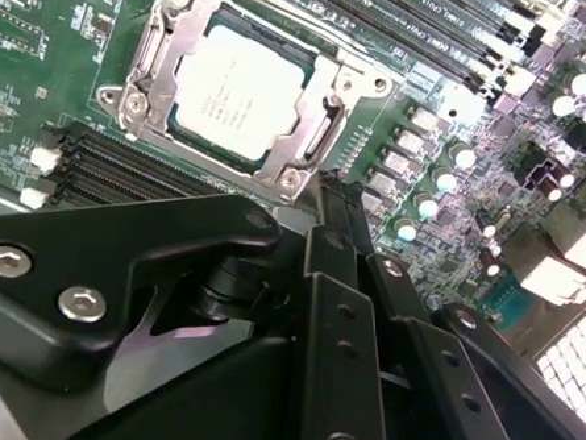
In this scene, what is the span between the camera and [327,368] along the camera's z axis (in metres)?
0.076

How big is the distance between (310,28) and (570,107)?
10.4 centimetres

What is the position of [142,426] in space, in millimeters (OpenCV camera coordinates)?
(-18, 25, 63)

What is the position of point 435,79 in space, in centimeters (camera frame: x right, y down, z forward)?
(5.5, -5.4, 20.4)

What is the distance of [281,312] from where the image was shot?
10.1 cm

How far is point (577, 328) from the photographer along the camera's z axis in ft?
0.700

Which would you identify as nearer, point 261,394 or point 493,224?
point 261,394

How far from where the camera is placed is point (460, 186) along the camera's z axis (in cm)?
22.6

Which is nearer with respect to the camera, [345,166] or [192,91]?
[192,91]

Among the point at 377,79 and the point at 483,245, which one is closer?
the point at 377,79

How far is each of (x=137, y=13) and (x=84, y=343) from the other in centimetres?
16.2

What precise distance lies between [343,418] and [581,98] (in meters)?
0.188

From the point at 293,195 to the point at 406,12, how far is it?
0.085m

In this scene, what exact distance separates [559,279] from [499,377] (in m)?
0.129

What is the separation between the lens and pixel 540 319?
233 mm

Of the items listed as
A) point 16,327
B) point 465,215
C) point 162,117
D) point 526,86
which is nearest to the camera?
point 16,327

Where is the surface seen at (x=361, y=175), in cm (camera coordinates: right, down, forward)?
(2.9, -1.9, 22.5)

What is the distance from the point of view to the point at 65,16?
0.649 ft

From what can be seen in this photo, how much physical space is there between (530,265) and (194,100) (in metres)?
0.152

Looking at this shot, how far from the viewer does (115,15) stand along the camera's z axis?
19.7 cm

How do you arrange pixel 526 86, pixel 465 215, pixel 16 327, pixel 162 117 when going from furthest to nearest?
pixel 465 215, pixel 162 117, pixel 526 86, pixel 16 327

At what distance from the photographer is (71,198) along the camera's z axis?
23.3 cm

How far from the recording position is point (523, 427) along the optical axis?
0.096 m
